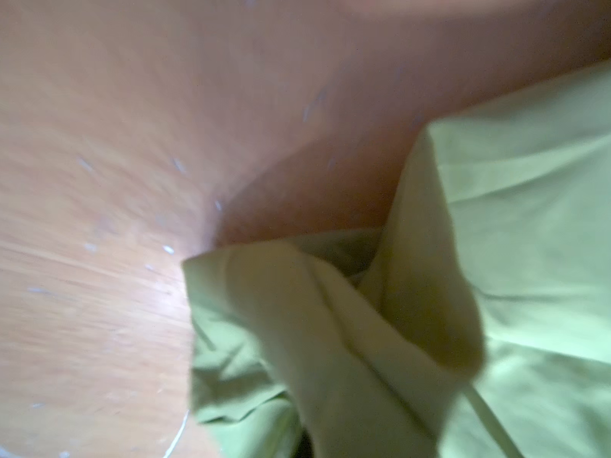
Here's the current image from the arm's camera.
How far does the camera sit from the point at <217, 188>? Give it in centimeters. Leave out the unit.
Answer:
10.0
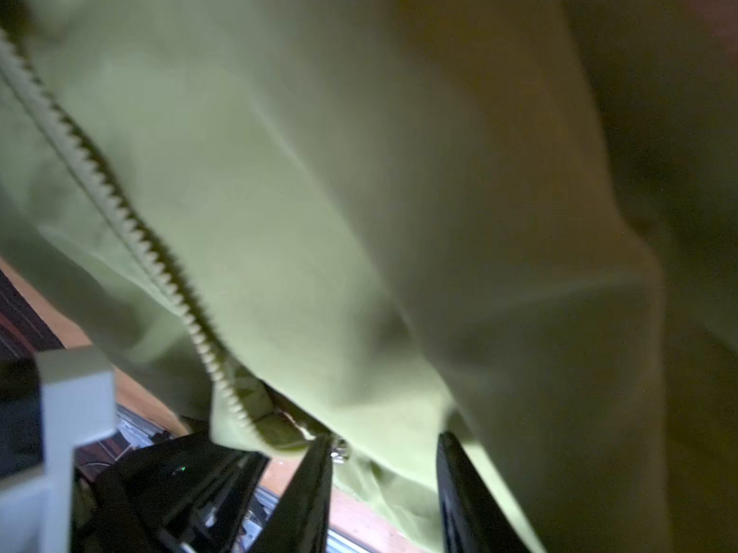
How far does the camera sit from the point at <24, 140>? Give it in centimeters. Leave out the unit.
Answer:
8.7
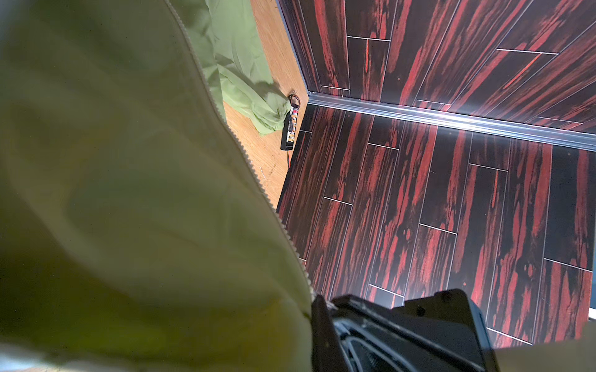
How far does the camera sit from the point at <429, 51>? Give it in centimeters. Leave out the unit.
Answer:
51.3
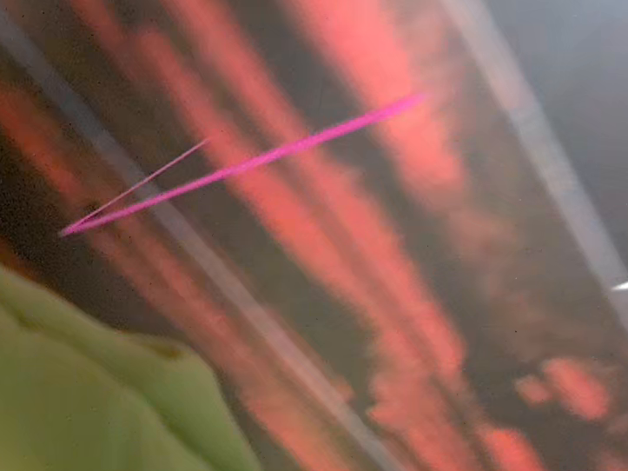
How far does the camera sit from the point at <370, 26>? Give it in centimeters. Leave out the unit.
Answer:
15.8
